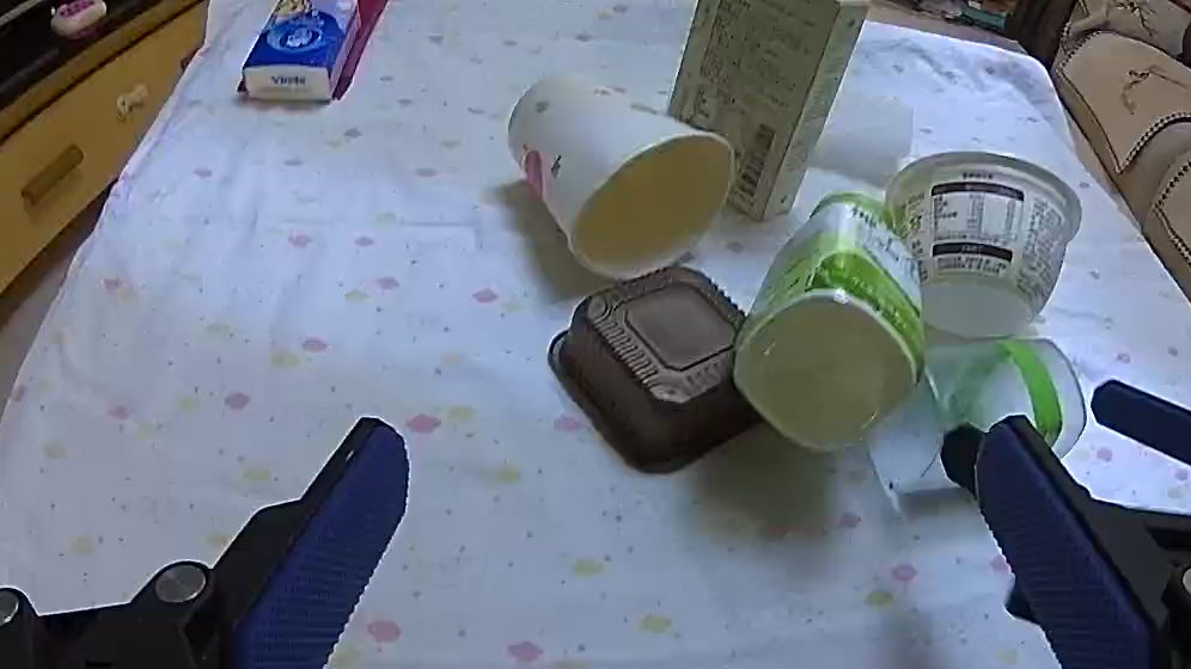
Query: If I put my fingers on the left side of the blue tissue pack, from the camera's view, are they between the blue tissue pack and the tipped paper cup?
Result: no
Query: On a centred gripper, which side is a bumper pad against the blue tissue pack least needed, left or right?
Result: right
